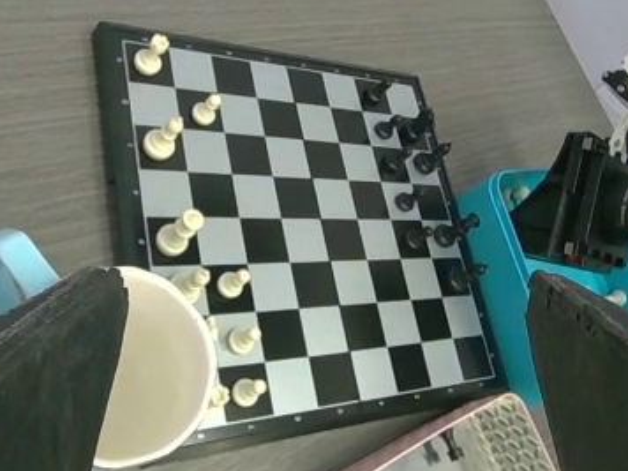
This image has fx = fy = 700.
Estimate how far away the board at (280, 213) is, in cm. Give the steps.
Physical size ~ 27.6 cm
Edges: (234, 47), (339, 424)
Size in the image = sqrt((339 - 234)**2 + (424 - 47)**2) = 391 px
Distance = focal length * physical size / size in the image = 700 * 27.6 / 391 = 49.4 cm
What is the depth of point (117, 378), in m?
0.349
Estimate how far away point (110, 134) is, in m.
0.428
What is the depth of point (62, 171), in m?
0.416
